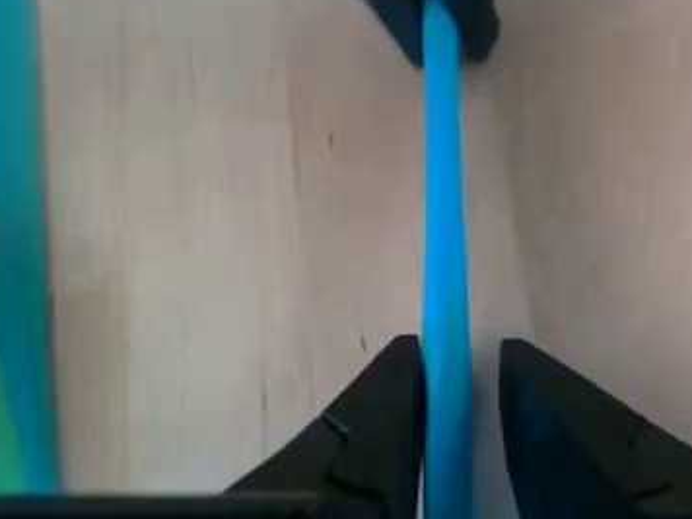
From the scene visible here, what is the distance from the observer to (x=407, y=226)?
12.4 centimetres

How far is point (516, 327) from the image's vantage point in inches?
4.46

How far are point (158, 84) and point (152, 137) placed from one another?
0.047ft

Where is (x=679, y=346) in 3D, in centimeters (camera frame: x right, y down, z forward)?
(5.6, 1.5, 10.0)

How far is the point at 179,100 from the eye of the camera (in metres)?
0.161

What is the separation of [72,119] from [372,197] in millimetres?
94

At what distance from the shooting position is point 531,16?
125mm

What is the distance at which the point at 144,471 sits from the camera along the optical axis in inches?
5.59

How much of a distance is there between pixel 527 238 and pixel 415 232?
0.022m

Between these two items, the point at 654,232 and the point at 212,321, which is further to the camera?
the point at 212,321

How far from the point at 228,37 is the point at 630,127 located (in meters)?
0.099

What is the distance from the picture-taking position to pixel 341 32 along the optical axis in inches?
5.64

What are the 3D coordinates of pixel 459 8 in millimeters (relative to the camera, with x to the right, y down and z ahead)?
(21, -45, 112)

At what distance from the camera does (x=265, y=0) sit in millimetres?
156

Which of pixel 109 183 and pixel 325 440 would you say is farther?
pixel 109 183

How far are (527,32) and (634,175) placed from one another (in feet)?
0.124

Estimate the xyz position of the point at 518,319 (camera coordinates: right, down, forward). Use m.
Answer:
(0.032, 0.011, 0.113)

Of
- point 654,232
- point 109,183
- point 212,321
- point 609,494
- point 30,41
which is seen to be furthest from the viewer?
point 30,41

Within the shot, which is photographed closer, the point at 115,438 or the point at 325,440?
the point at 325,440

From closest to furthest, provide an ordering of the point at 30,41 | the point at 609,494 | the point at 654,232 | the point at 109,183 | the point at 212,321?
the point at 609,494
the point at 654,232
the point at 212,321
the point at 109,183
the point at 30,41

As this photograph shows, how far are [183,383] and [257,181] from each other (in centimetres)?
4.8

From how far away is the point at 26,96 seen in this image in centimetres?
18.1

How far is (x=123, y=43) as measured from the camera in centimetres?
17.5
